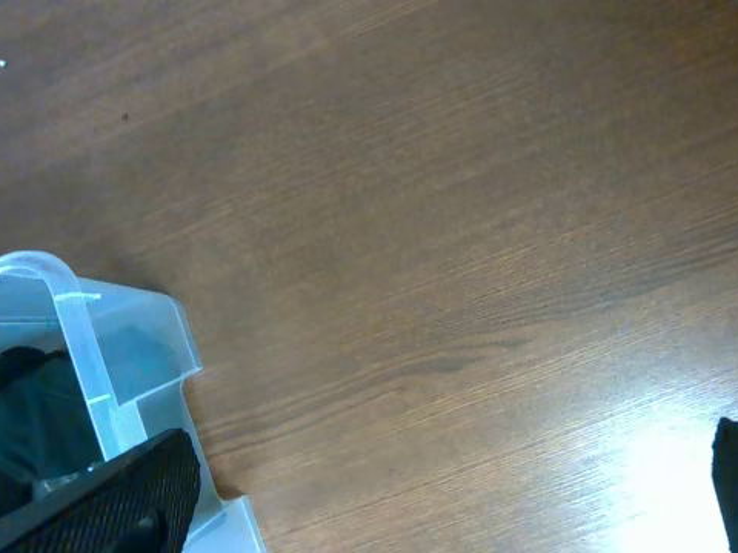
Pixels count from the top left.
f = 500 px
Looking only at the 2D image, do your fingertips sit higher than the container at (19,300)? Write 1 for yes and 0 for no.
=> 0.
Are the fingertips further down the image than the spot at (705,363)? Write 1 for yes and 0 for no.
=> 1.
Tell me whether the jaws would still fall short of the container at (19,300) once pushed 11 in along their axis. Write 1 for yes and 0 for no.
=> 0
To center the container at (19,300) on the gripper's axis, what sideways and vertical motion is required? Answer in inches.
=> Shift 9.8 in left and 2.6 in down.
